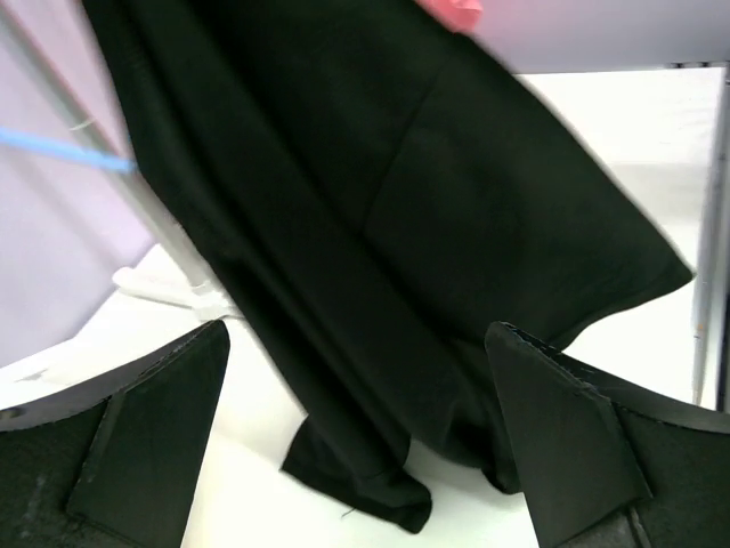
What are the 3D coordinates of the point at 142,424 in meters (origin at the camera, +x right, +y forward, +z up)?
(-0.046, 0.091, -0.030)

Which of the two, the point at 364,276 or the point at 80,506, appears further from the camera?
the point at 364,276

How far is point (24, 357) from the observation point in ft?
1.894

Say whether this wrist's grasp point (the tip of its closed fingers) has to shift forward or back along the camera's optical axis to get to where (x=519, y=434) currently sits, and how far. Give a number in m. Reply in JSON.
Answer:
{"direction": "back", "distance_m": 0.027}

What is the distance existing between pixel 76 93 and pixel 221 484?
52.1cm

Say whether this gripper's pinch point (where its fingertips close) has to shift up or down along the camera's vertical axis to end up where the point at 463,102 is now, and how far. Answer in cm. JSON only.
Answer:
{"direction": "up", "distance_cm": 7.9}

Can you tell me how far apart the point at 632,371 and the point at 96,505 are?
40.3 centimetres

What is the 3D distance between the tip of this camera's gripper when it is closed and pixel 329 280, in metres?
0.044

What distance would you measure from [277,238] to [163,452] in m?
0.094

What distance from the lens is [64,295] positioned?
0.605 m

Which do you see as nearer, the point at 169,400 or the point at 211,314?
the point at 169,400

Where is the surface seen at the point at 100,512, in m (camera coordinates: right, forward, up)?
(-0.047, 0.077, -0.041)

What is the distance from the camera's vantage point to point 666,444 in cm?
6.4

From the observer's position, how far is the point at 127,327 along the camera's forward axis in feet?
1.973

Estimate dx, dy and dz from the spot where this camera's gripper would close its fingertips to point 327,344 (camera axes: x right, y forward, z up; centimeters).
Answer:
(-1.7, 6.5, -1.3)

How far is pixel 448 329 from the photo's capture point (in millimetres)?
208

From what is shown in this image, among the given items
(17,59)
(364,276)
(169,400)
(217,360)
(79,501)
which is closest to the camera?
(79,501)

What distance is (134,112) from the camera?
0.155 meters

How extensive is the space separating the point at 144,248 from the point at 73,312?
13.6cm

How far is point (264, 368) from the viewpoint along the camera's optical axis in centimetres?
48.8

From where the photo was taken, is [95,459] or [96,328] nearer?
[95,459]

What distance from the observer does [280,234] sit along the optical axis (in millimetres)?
175

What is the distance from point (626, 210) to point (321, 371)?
16.6 centimetres

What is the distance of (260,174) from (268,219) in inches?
0.70

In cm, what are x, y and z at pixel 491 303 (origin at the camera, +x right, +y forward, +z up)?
(5.5, 19.6, -1.1)

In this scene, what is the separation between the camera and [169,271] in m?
0.644

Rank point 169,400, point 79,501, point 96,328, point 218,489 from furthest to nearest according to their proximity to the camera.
point 96,328 → point 218,489 → point 169,400 → point 79,501
